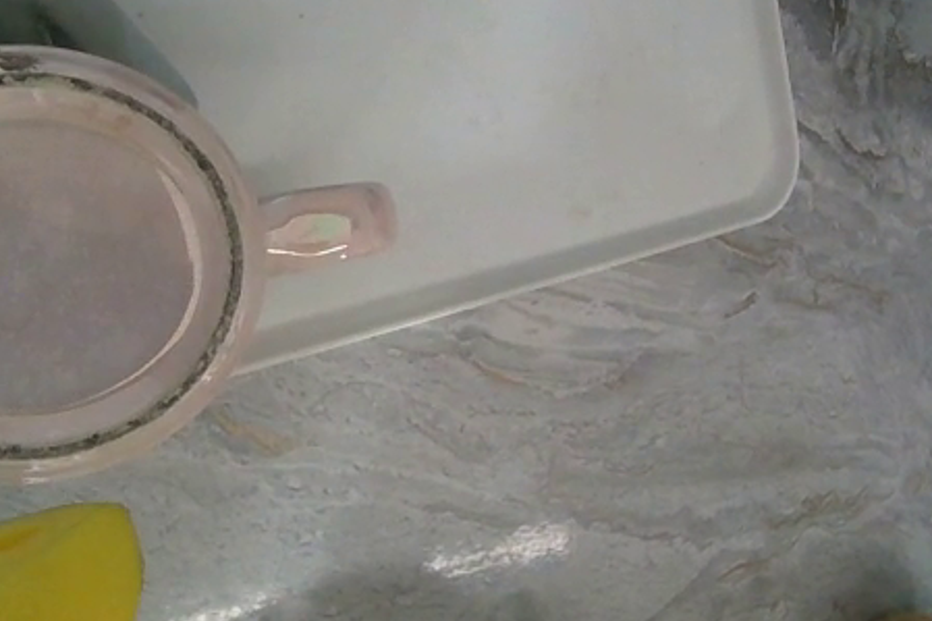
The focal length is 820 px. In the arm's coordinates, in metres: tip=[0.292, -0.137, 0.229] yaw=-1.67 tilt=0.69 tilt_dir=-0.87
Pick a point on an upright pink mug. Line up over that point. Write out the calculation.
Upright pink mug: pixel (36, 264)
Where the gripper would land: (234, 363)
Gap right in the picture ~ -0.055 m
Gap up in the picture ~ 0.033 m
Picture right, in the arm's axes = (cos(yaw), sin(yaw)) = (cos(-1.67), sin(-1.67)) = (-0.099, -0.995)
Picture up, in the arm's axes = (-sin(yaw), cos(yaw)) = (0.995, -0.099)
Move = gap right * picture right + gap up * picture up = -0.055 * (-0.099, -0.995) + 0.033 * (0.995, -0.099) = (0.038, 0.051) m
Target = tip + move = (0.292, -0.137) + (0.038, 0.051) = (0.330, -0.086) m
Length of the move = sqrt(0.038**2 + 0.051**2) = 0.064 m
Lined up before moving (within 0.02 m)? 0.064 >= 0.02, so no
